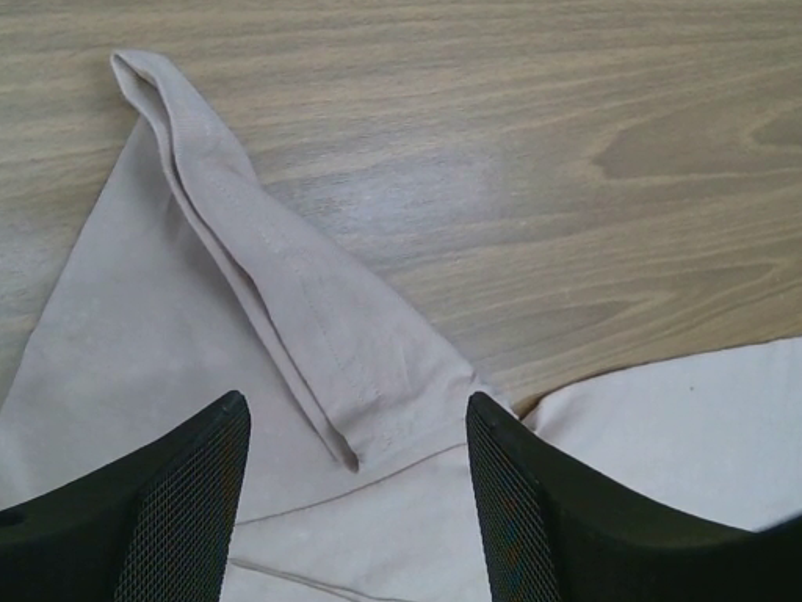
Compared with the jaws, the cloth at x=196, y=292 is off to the left.
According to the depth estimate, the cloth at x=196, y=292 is 22 centimeters from the camera.
